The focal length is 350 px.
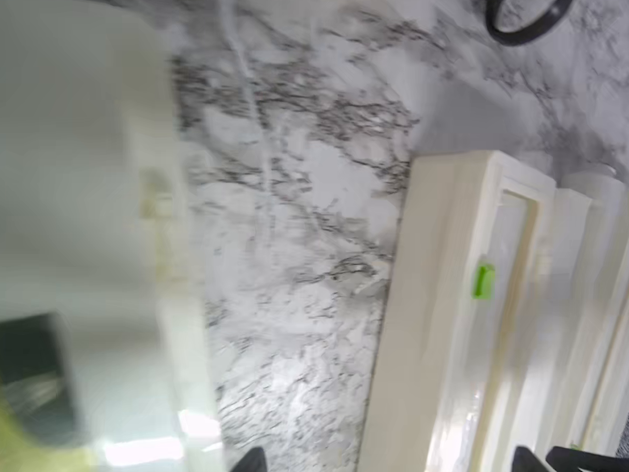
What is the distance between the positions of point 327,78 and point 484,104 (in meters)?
0.155

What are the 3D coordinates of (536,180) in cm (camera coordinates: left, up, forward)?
(-15.2, 3.6, 21.7)

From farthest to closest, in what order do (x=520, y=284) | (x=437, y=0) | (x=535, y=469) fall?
(x=437, y=0) → (x=520, y=284) → (x=535, y=469)

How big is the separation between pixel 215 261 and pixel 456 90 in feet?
0.713

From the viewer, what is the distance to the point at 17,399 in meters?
0.104

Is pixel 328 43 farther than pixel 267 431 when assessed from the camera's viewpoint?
No

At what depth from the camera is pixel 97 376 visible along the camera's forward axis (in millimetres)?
113

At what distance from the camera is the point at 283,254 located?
22.5 centimetres

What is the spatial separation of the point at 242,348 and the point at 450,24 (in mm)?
261

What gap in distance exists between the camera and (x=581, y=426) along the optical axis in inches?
13.88

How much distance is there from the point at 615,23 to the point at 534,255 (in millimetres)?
350

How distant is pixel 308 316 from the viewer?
0.240 metres

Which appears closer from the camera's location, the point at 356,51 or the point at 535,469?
the point at 535,469

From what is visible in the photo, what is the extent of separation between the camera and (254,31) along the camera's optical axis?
200mm

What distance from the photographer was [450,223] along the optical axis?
0.705 ft

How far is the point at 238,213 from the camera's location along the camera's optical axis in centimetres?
20.9

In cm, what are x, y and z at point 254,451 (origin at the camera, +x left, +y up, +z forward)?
(1.6, -5.7, 9.8)

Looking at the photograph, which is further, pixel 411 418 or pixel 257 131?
pixel 411 418

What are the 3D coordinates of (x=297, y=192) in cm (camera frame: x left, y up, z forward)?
(0.8, 2.4, 22.3)

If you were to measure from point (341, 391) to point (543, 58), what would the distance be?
1.140 feet

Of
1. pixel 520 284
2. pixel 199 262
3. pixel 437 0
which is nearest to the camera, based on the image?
pixel 199 262

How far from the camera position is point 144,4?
0.180 metres

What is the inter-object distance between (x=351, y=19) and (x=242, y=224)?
0.134 metres
